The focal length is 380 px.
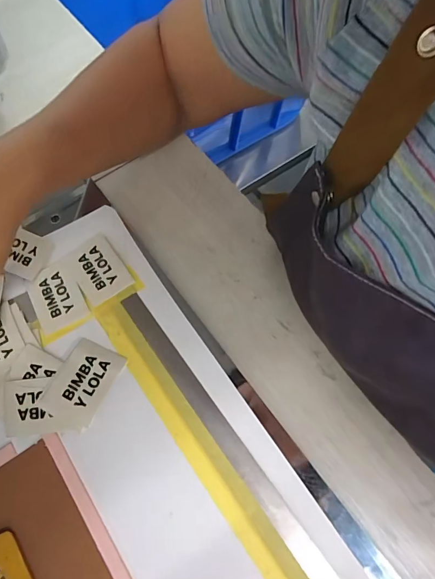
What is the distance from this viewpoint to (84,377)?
27.1 centimetres

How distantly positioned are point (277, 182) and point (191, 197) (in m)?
0.419

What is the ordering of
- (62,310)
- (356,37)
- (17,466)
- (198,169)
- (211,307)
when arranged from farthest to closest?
(198,169)
(211,307)
(62,310)
(17,466)
(356,37)

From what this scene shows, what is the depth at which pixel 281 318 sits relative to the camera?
334 mm

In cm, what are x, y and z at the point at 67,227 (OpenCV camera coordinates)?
(-14.1, -5.4, 32.9)

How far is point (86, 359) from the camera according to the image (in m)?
0.277

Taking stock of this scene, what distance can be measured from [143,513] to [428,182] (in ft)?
0.826

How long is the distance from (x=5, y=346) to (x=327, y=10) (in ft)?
0.943

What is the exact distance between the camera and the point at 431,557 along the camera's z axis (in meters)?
0.271

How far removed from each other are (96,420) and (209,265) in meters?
0.165

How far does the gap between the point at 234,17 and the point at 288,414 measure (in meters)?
0.274

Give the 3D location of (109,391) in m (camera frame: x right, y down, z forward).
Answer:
(-0.084, 0.078, 0.269)

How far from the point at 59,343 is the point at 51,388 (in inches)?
1.48

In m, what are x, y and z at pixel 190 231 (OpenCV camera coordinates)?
(-0.032, -0.052, 0.360)

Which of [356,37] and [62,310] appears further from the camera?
[62,310]

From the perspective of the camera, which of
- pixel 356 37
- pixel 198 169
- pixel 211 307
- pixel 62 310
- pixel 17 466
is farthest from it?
pixel 198 169

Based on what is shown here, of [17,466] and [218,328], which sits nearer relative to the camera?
[17,466]

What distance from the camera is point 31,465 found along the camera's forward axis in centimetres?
24.4

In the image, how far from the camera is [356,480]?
286 millimetres

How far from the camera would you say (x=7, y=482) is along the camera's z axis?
23.7 cm

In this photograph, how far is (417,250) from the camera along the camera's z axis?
0.214m

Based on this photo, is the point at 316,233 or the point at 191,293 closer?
the point at 316,233

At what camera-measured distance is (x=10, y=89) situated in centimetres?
42.4
